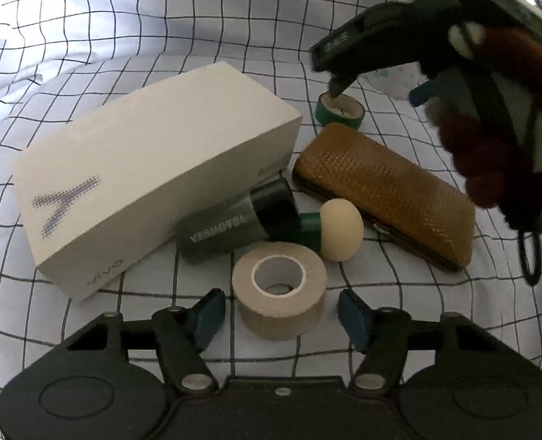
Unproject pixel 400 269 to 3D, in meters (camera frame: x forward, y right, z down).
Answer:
(0.179, 0.085, 0.033)

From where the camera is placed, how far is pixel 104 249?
5.27 inches

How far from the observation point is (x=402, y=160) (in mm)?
220

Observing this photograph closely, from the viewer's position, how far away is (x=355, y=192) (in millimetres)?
195

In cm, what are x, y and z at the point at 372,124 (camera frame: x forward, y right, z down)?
(27.7, 10.3, -9.9)

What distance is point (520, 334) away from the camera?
172 mm

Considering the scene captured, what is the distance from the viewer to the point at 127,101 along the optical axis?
0.549ft

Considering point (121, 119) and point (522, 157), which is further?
point (121, 119)

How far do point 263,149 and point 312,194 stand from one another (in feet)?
0.168

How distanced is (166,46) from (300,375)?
370 millimetres

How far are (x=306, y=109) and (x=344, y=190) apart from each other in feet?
0.386

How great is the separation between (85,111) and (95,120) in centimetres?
11.5

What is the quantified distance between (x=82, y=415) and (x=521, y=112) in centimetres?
17.4

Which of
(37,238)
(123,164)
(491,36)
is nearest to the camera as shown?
(491,36)

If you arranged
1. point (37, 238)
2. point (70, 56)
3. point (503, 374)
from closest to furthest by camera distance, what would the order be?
point (503, 374) → point (37, 238) → point (70, 56)

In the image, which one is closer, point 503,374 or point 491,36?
point 503,374

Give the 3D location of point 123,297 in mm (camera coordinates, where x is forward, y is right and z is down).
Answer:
(154, -88, 45)

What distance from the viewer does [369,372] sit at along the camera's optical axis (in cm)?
6.0

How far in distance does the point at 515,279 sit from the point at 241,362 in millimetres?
244

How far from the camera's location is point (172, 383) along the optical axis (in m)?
0.058

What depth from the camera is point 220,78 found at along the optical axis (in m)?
0.195

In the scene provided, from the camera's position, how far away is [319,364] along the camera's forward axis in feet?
0.479

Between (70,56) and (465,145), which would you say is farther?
(70,56)
